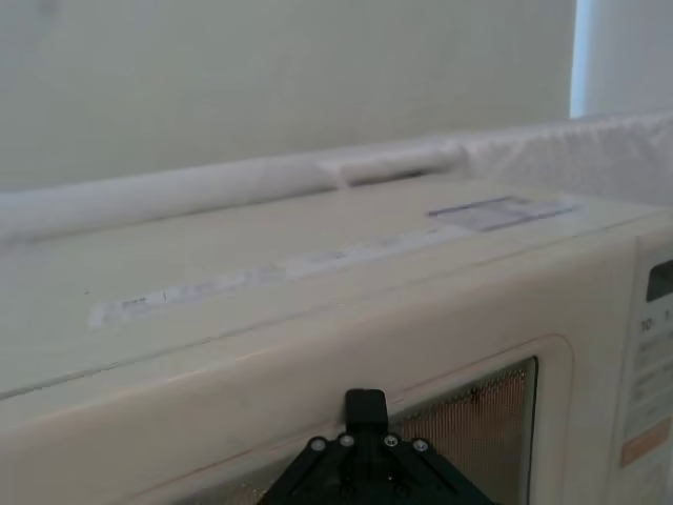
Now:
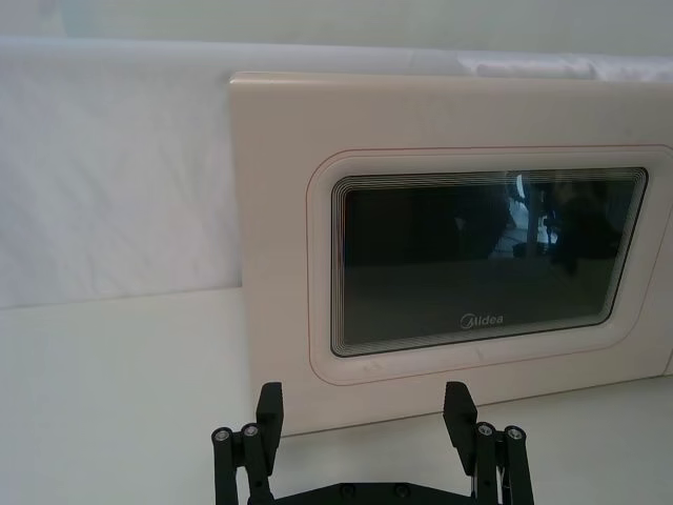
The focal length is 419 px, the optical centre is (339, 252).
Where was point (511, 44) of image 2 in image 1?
[379, 122]
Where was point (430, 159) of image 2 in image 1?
[235, 470]
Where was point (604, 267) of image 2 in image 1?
[509, 468]
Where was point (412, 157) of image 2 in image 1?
[205, 479]
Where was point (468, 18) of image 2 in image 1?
[328, 102]
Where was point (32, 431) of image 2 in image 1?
out of view
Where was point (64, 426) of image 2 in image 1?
out of view
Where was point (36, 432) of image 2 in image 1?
out of view
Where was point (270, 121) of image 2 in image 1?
out of view
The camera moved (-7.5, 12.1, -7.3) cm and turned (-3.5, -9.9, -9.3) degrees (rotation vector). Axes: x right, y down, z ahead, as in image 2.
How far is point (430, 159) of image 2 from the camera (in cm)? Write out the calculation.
In image 1: (235, 470)
Lens distortion: small
Without the rotation = (235, 470) rotated by (3.5, 9.9, 9.3) degrees = (281, 419)
Disparity in y = 419 - 159 = 260 px
Pixels from centre = 419 - 252 = 167 px
Depth = (focal length * move down - pixels from centre * move ahead) / disparity = (419 * 12.1 - 167 * (-7.3)) / 260 = (5069.9 - (-1219.1)) / 260 = 6289 / 260 = 24.2 cm
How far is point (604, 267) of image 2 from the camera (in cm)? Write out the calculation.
In image 1: (509, 468)
Lens distortion: small
Without the rotation = (509, 468) rotated by (3.5, 9.9, 9.3) degrees = (554, 484)
Disparity in y = 484 - 267 = 217 px
Pixels from centre = 484 - 252 = 232 px
Depth = (focal length * move down - pixels from centre * move ahead) / disparity = (419 * 12.1 - 232 * (-7.3)) / 217 = (5069.9 - (-1693.6)) / 217 = 6763.5 / 217 = 31.2 cm
